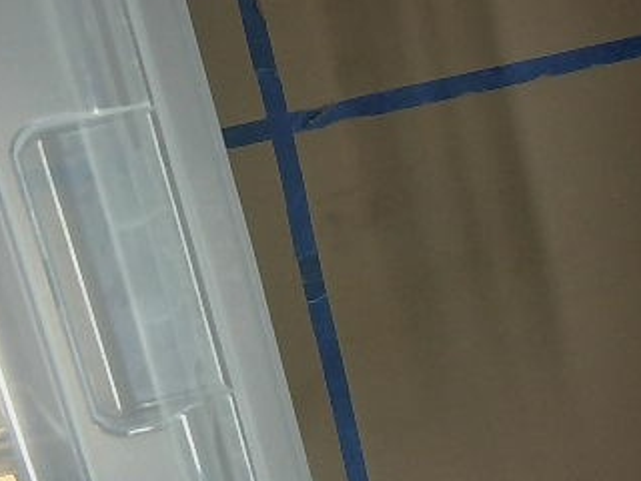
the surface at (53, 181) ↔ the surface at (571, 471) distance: 308 mm
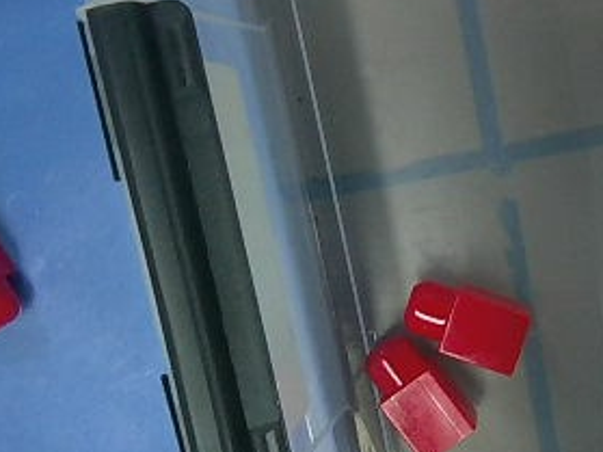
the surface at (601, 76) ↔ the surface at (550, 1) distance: 43 mm
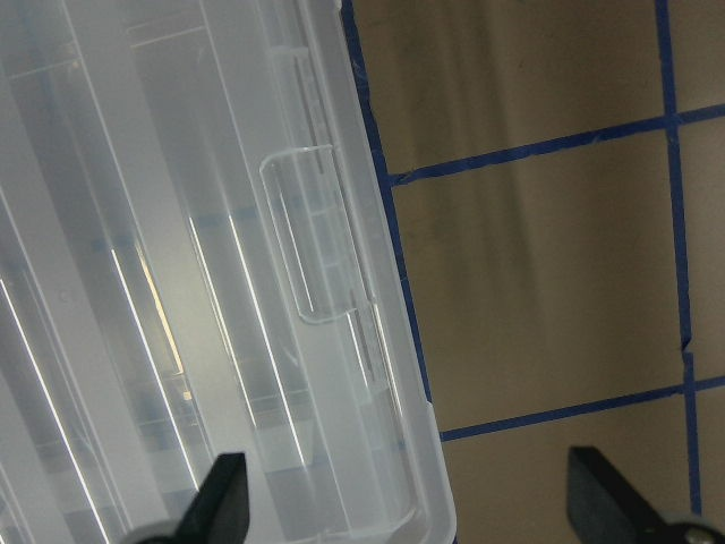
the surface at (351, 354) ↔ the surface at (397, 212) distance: 177 mm
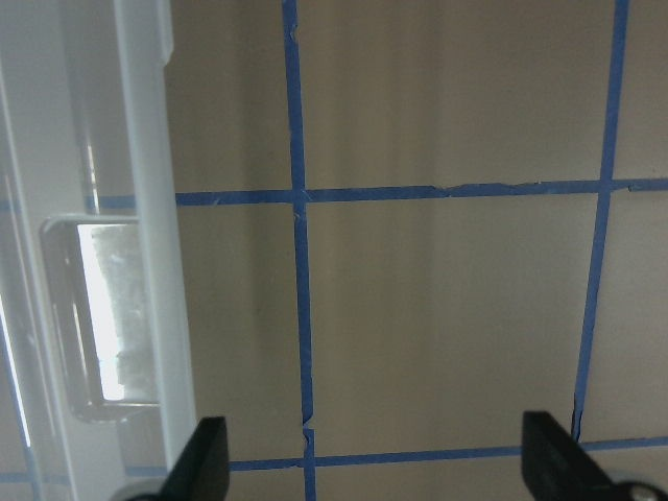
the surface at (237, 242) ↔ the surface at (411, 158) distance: 149 mm
